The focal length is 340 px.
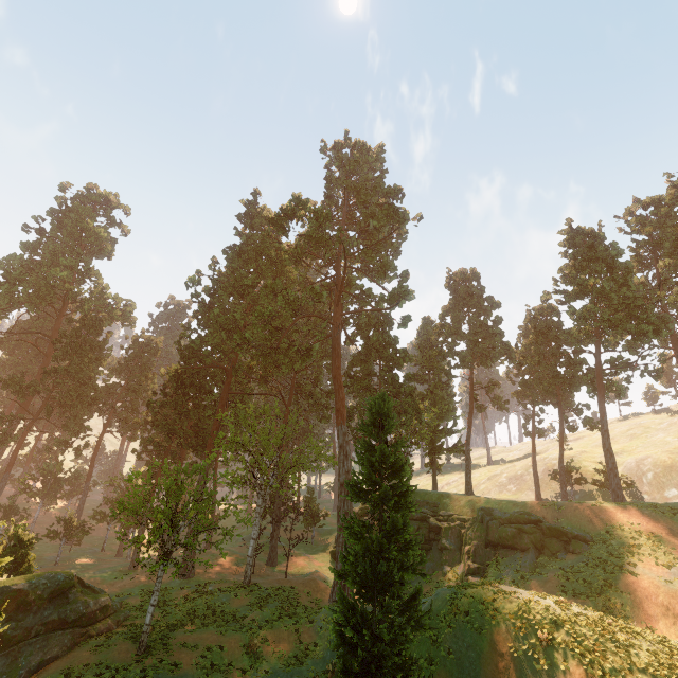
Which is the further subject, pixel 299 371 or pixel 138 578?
pixel 299 371

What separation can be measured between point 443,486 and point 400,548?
55510mm

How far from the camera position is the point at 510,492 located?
51.1 meters

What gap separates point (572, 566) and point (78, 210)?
7615 centimetres

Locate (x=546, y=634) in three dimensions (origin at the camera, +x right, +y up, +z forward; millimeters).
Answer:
(9947, -14170, 16281)

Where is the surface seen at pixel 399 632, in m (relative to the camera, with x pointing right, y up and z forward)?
(2.51, -12.11, 13.97)

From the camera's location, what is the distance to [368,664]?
1223cm

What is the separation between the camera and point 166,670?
17859 millimetres

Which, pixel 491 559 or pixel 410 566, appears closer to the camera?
pixel 410 566

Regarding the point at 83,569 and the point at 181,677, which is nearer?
the point at 181,677

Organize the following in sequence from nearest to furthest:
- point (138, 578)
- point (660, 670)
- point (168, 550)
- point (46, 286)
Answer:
1. point (660, 670)
2. point (168, 550)
3. point (138, 578)
4. point (46, 286)

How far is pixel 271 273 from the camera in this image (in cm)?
3972

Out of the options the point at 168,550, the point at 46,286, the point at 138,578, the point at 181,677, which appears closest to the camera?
the point at 181,677

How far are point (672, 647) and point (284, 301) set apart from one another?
3343 centimetres

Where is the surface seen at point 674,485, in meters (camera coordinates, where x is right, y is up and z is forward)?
(38.23, -16.73, 38.66)

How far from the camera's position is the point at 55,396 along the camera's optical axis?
45.2m

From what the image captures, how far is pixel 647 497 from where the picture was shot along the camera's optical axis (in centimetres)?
3944

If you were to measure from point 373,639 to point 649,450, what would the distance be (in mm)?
55139

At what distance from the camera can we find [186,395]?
131 feet

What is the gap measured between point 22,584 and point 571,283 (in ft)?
172

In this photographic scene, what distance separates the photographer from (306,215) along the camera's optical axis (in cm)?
3638

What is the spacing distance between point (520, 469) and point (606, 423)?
84.0ft

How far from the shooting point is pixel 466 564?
29.2 metres
